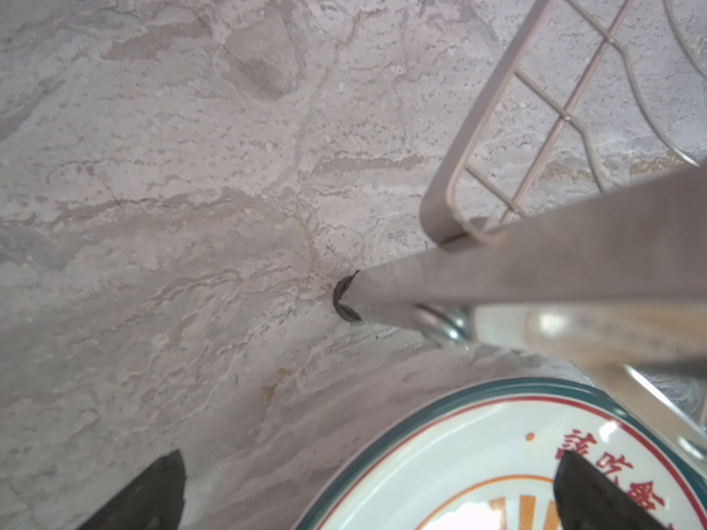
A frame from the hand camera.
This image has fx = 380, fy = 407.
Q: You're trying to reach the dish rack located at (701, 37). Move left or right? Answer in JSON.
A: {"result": "right"}
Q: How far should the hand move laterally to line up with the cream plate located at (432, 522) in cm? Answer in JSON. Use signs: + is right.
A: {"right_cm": 2.2}
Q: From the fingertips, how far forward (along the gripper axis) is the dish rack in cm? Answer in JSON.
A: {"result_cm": 18.3}
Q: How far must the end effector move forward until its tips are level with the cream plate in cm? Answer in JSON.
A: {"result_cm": 1.9}
